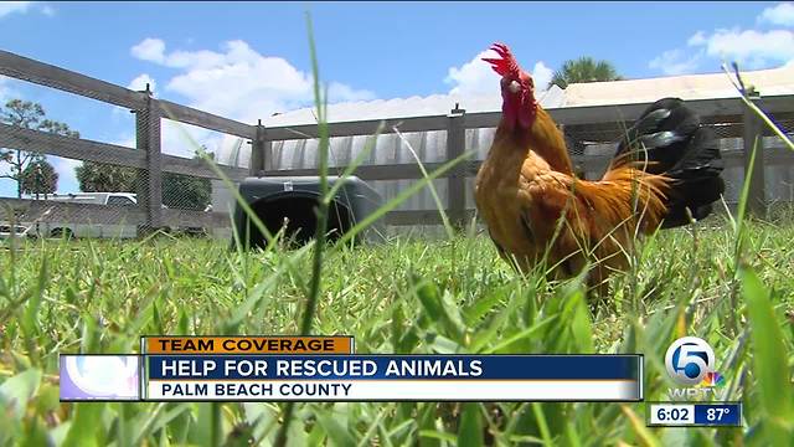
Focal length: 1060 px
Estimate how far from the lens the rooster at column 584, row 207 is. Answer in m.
Somewhere near 1.710 meters.
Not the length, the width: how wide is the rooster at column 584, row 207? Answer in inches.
Maybe 15.7 inches.
